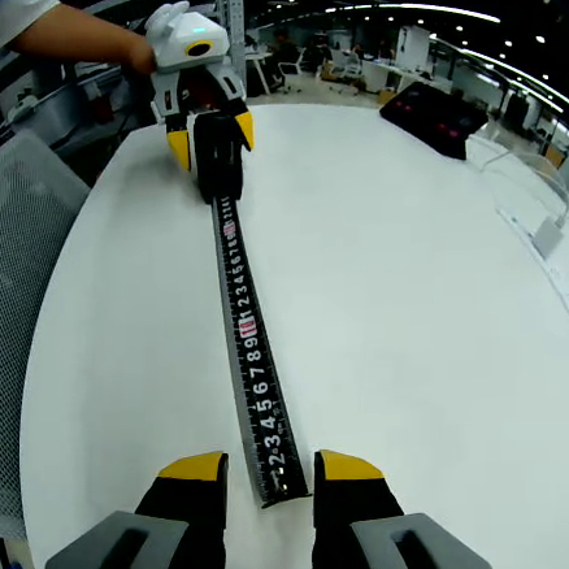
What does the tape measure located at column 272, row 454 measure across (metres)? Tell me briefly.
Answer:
The tape measure located at column 272, row 454 has a width of 0.026 metres.
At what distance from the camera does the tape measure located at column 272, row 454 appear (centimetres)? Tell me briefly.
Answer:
Measured from the camera, the tape measure located at column 272, row 454 is 12.7 centimetres away.
